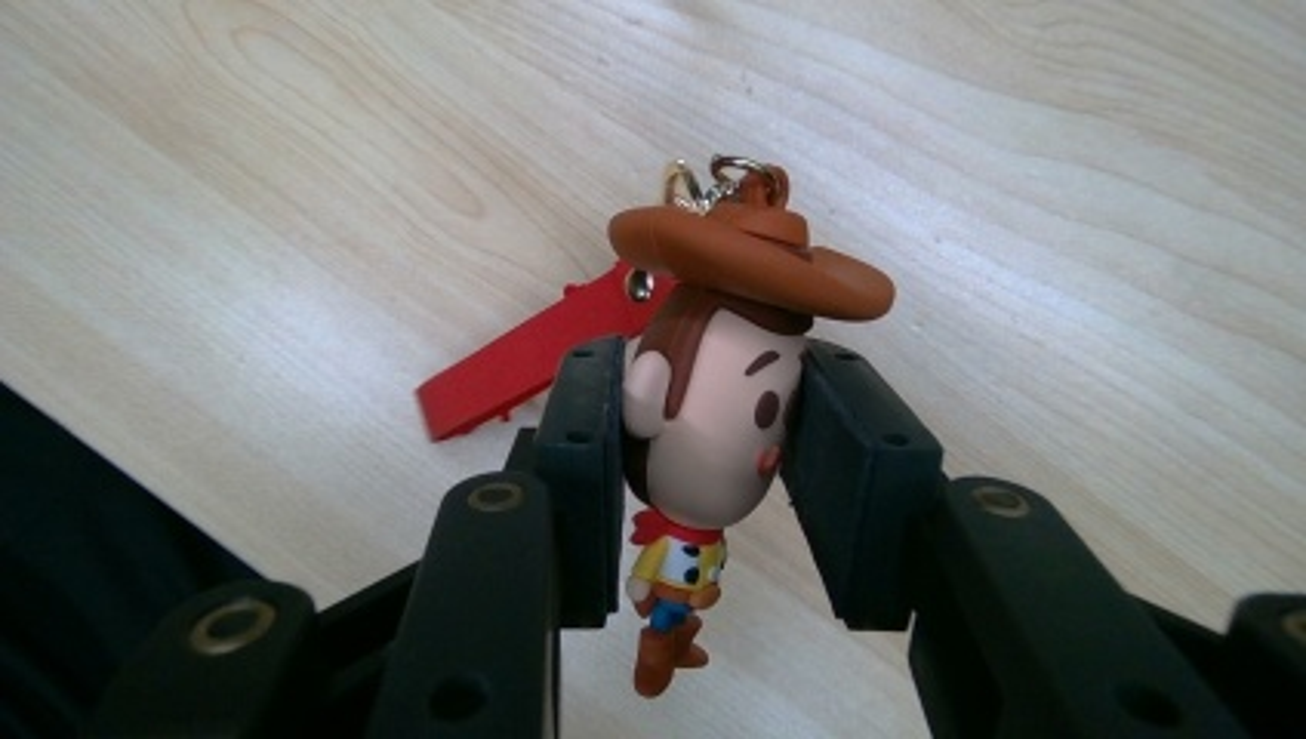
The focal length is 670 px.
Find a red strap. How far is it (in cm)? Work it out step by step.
Position in the image: (506, 374)
Edges: (426, 423), (626, 295)
Size in the image = √((626 - 426)² + (423 - 295)²) = 237 px
Real size ≈ 7.0 cm
Depth = focal length · real size / size in the image = 670 · 7.0 / 237 = 19.8 cm
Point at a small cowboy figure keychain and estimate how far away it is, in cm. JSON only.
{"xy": [713, 371], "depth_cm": 9.0}
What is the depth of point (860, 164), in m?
0.205
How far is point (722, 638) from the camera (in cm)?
20.2
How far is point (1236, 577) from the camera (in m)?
0.196
